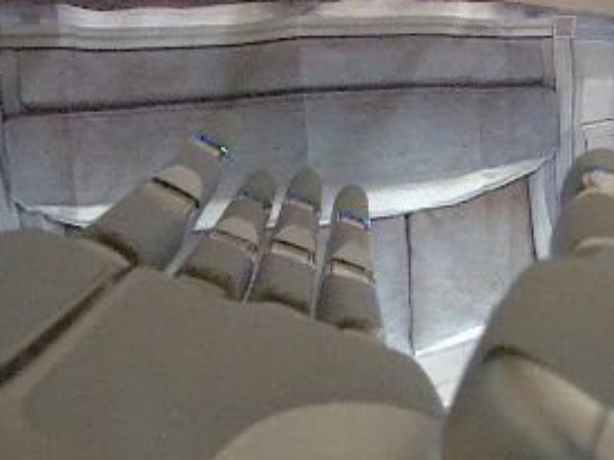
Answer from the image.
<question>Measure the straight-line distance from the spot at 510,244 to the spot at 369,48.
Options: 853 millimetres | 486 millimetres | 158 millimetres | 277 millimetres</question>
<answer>277 millimetres</answer>
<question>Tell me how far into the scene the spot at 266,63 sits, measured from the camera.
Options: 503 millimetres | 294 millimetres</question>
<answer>503 millimetres</answer>
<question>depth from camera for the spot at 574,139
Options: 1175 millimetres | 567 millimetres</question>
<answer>567 millimetres</answer>
